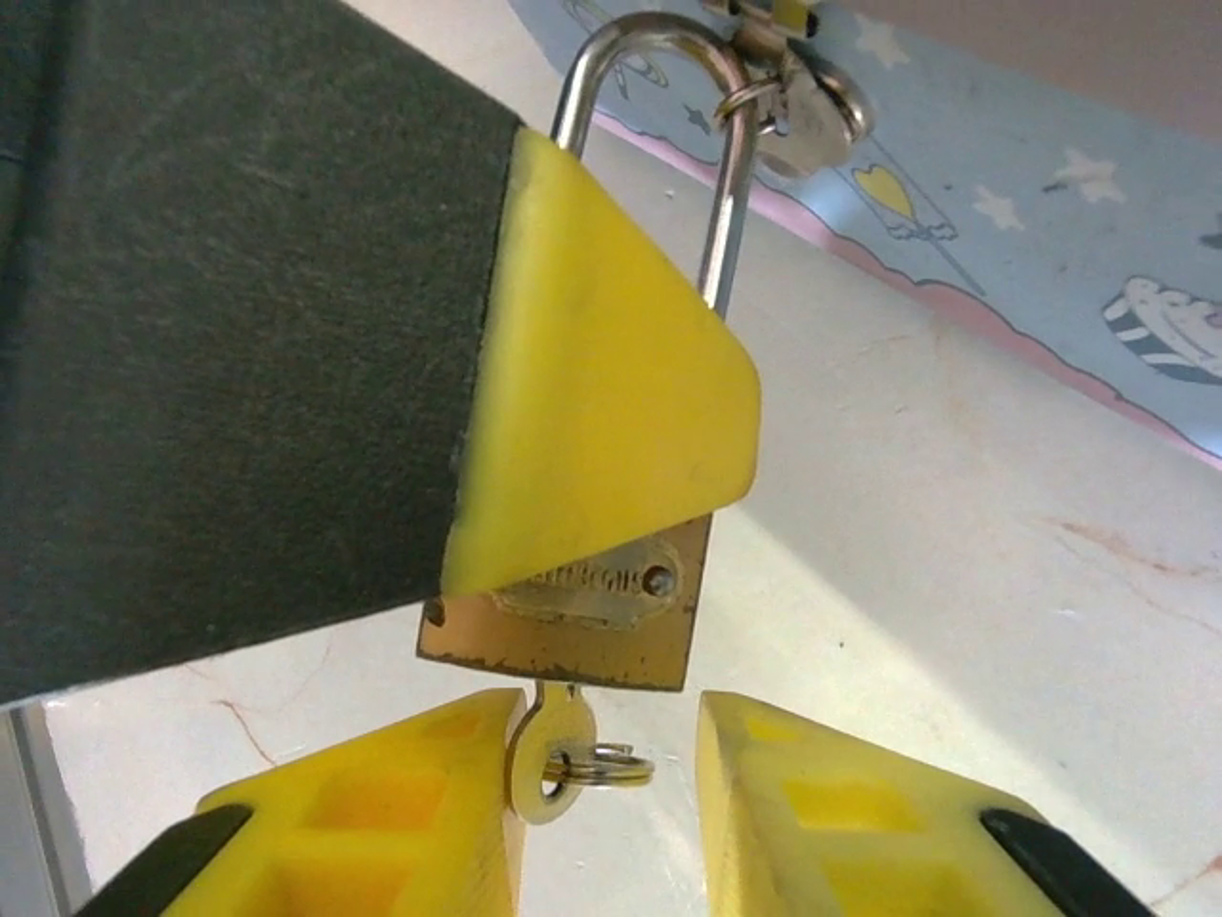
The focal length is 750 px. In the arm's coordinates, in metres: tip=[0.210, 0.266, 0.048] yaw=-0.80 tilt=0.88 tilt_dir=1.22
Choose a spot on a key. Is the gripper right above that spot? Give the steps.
Key: pixel (539, 763)
Where the gripper would land: (618, 727)
Offset right in the picture ≈ -0.001 m
Offset up in the picture ≈ -0.004 m
Picture right, in the arm's axes = (cos(yaw), sin(yaw)) = (cos(-0.80), sin(-0.80)) = (0.697, -0.717)
Picture up, in the arm's axes = (-sin(yaw), cos(yaw)) = (0.717, 0.697)
Move = offset right × picture right + offset up × picture up = -0.001 × (0.697, -0.717) + (-0.004) × (0.717, 0.697) = (-0.004, -0.002) m
Target = tip + move = (0.210, 0.266) + (-0.004, -0.002) = (0.206, 0.264) m
Length of the move = √((-0.004)² + (-0.002)²) = 0.004 m
Lined up (within 0.02 m)? 0.004 < 0.02, so yes
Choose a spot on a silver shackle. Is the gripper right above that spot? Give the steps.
Silver shackle: pixel (650, 79)
Where the gripper would land: (618, 727)
Offset right in the picture ≈ 0.007 m
Offset up in the picture ≈ 0.095 m
Picture right, in the arm's axes = (cos(yaw), sin(yaw)) = (cos(-0.80), sin(-0.80)) = (0.697, -0.717)
Picture up, in the arm's axes = (-sin(yaw), cos(yaw)) = (0.717, 0.697)
Move = offset right × picture right + offset up × picture up = 0.007 × (0.697, -0.717) + 0.095 × (0.717, 0.697) = (0.073, 0.061) m
Target = tip + move = (0.210, 0.266) + (0.073, 0.061) = (0.283, 0.327) m
Length of the move = √(0.073² + 0.061²) = 0.095 m
Lined up (within 0.02 m)? 0.095 ≥ 0.02, so no
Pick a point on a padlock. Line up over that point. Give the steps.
Padlock: pixel (594, 619)
Where the gripper would land: (618, 727)
Offset right in the picture ≈ 0.007 m (measured in the arm's xy plane; from this camera angle, the point appears left of the landing spot)
Offset up in the picture ≈ 0.011 m
Picture right, in the arm's axes = (cos(yaw), sin(yaw)) = (cos(-0.80), sin(-0.80)) = (0.697, -0.717)
Picture up, in the arm's axes = (-sin(yaw), cos(yaw)) = (0.717, 0.697)
Move = offset right × picture right + offset up × picture up = 0.007 × (0.697, -0.717) + 0.011 × (0.717, 0.697) = (0.013, 0.003) m
Target = tip + move = (0.210, 0.266) + (0.013, 0.003) = (0.223, 0.269) m
Length of the move = √(0.013² + 0.003²) = 0.013 m
Lined up before the move (within 0.02 m)? 0.013 < 0.02, so yes
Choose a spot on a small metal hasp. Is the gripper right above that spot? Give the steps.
Small metal hasp: pixel (812, 106)
Where the gripper would land: (618, 727)
Offset right in the picture ≈ 0.034 m
Offset up in the picture ≈ 0.066 m
Picture right, in the arm's axes = (cos(yaw), sin(yaw)) = (cos(-0.80), sin(-0.80)) = (0.697, -0.717)
Picture up, in the arm's axes = (-sin(yaw), cos(yaw)) = (0.717, 0.697)
Move = offset right × picture right + offset up × picture up = 0.034 × (0.697, -0.717) + 0.066 × (0.717, 0.697) = (0.071, 0.022) m
Target = tip + move = (0.210, 0.266) + (0.071, 0.022) = (0.281, 0.288) m
Length of the move = √(0.071² + 0.022²) = 0.074 m
Lined up (within 0.02 m)? 0.074 ≥ 0.02, so no
